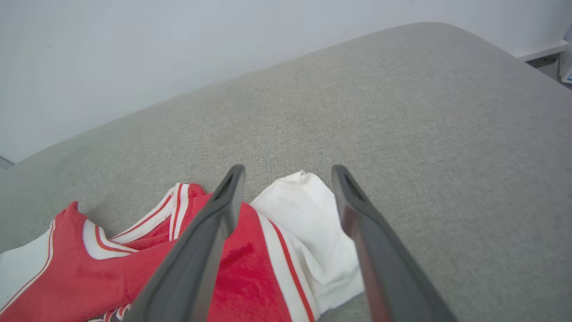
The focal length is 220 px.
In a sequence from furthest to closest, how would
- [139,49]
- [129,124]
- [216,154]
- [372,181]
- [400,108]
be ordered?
[139,49]
[129,124]
[216,154]
[400,108]
[372,181]

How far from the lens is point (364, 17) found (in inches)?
20.45

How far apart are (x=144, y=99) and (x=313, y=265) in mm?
677

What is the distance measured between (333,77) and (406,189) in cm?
19.5

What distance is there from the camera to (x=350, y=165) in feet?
0.683

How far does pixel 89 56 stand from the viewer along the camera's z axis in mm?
523

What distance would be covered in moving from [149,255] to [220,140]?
0.496 feet

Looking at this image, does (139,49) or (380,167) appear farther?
(139,49)

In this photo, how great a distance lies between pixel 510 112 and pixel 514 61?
0.111 metres

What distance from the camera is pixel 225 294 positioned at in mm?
151

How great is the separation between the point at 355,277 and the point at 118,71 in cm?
70.7

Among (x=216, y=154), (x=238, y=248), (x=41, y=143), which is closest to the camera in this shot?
(x=238, y=248)

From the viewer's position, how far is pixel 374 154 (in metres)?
0.209

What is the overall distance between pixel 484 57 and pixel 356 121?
19.8 centimetres

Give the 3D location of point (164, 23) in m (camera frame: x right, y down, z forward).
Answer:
(-0.279, -0.310, 0.491)

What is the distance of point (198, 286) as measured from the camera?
56mm

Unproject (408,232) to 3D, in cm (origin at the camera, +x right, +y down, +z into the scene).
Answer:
(9.2, 5.6, 16.0)

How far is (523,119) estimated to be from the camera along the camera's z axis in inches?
7.53

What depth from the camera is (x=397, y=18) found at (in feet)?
1.723

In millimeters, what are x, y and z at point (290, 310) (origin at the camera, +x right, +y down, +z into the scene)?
(4, 101, 142)

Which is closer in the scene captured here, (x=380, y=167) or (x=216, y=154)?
(x=380, y=167)

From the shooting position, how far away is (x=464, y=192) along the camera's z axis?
166mm
